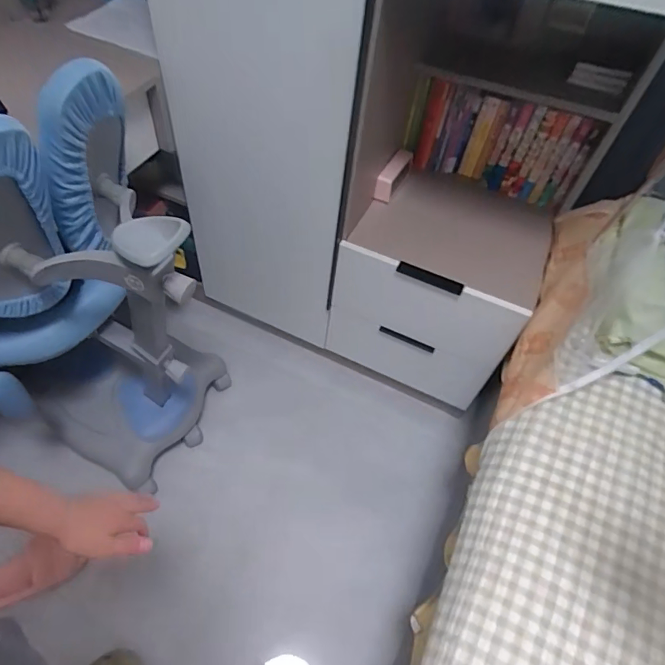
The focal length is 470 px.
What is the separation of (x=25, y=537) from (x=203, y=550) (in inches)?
16.69

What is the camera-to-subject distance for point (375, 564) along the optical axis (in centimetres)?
125.1

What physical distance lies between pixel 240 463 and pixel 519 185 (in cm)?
103.2

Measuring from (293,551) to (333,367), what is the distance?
524 millimetres

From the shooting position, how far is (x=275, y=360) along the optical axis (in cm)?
145.1

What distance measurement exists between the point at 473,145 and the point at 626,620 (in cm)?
100.9

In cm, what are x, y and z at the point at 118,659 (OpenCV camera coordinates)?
(-45.4, 69.2, 95.3)

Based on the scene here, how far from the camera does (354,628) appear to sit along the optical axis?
1.167m

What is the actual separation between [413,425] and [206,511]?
0.623m

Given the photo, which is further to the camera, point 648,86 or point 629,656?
point 648,86

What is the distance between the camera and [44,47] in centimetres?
93.3

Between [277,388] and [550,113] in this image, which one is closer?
[550,113]

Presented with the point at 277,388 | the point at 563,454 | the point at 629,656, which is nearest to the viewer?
the point at 629,656

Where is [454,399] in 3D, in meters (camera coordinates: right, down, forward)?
(0.329, 0.185, 1.331)

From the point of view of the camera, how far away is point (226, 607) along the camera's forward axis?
1139 mm

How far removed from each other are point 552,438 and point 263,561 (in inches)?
31.28

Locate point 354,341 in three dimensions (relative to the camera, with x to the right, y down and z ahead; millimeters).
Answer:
(57, 28, 1345)

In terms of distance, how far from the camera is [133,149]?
3.224ft

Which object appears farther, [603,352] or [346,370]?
[346,370]

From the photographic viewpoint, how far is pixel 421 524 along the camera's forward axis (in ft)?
4.214

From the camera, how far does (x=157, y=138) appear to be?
1.029 meters

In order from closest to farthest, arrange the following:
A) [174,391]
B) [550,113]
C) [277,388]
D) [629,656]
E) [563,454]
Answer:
[629,656] → [563,454] → [550,113] → [174,391] → [277,388]

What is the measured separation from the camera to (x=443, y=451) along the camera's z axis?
1350 mm
